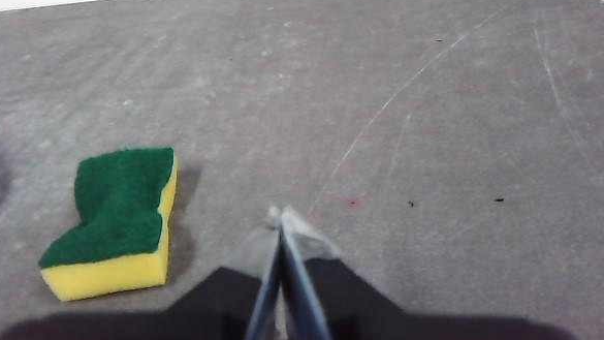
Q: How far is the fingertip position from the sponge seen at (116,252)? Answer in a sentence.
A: From the end effector fingertips to the sponge seen at (116,252) it is 16.7 cm.
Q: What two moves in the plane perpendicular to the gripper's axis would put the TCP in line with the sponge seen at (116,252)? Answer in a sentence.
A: To center the sponge seen at (116,252) on the tool axis, the gripper moves 9.2 cm left and 8.2 cm down.
